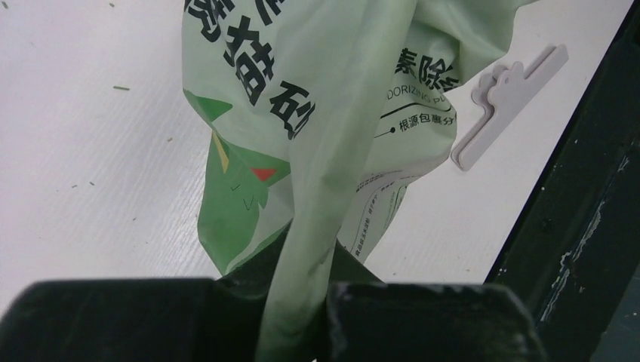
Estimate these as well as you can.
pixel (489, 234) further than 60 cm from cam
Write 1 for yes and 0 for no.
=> 0
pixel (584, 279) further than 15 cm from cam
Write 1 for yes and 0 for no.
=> 1
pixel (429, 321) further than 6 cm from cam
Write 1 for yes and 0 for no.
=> 0
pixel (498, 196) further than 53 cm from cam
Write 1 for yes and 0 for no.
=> 0
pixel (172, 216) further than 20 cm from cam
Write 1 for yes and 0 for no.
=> 1
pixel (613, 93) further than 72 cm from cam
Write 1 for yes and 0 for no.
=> 0
